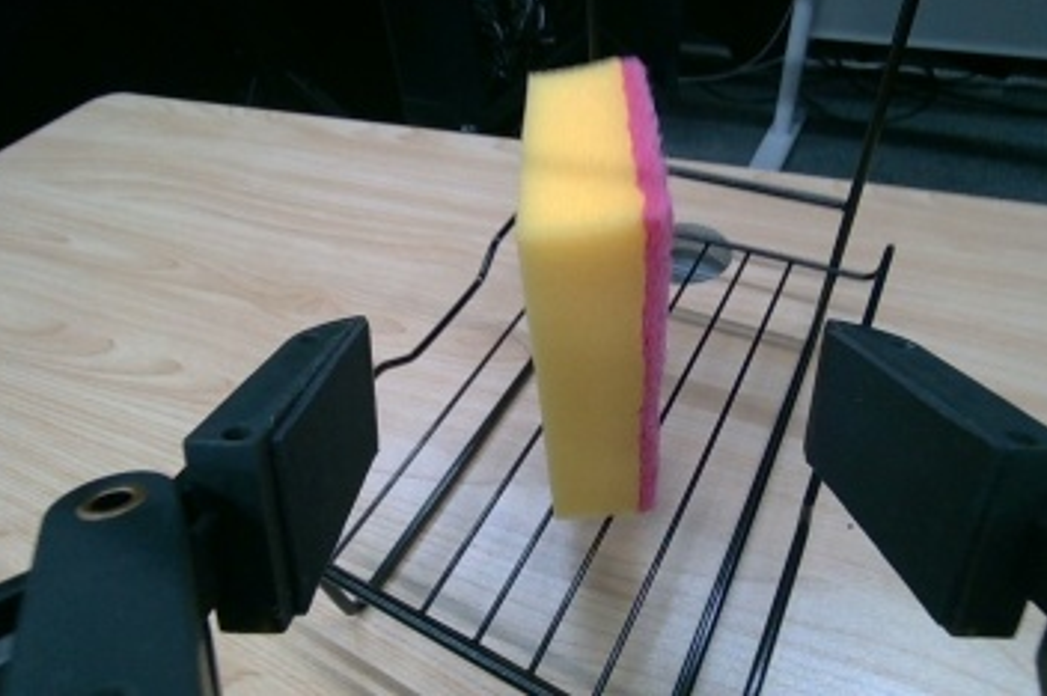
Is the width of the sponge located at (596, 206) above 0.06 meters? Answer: no
